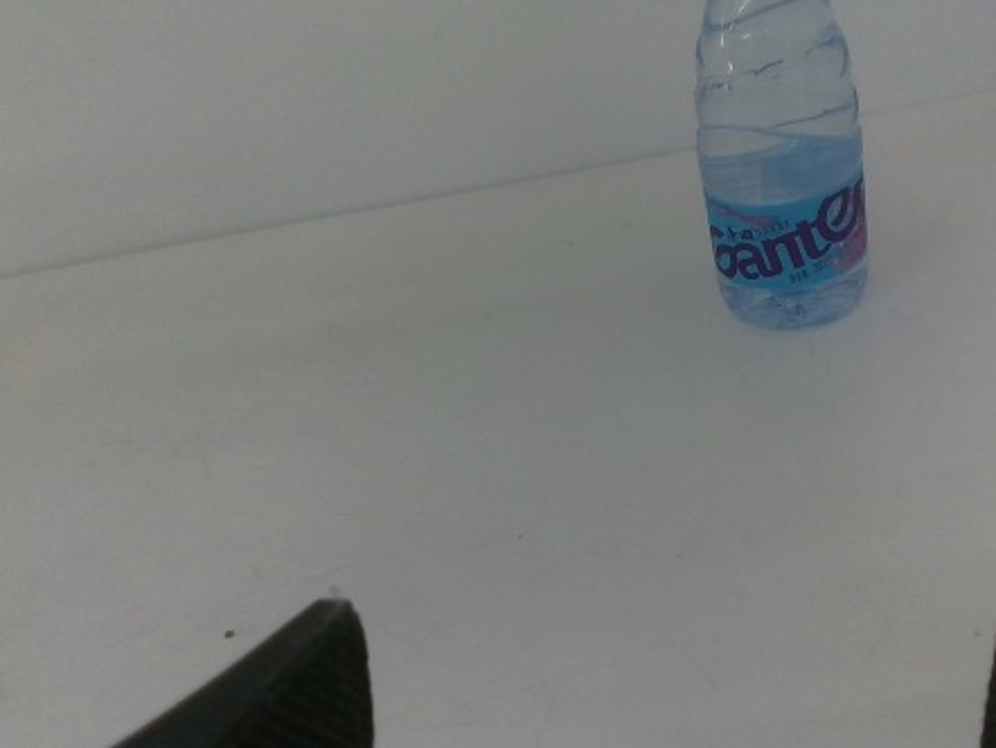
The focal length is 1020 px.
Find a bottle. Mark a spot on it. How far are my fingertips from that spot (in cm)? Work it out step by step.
Where the fingertips would meet: at (681, 676), depth ≈ 11.9 cm
Bottle: at (776, 102), depth ≈ 37.4 cm
Forward = object depth - fingertip depth = 37.4 - 11.9 = 25.5 cm
Right of the fingertips ≈ 4.9 cm
Down from the fingertips ≈ -14.2 cm
Distance = sqrt(forward^2 + right^2 + down^2) = sqrt(25.5^2 + 4.9^2 + (-14.2)^2) = 29.6 cm
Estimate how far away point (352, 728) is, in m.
0.111
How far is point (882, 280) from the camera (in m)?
0.455
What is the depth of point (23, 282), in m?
0.620
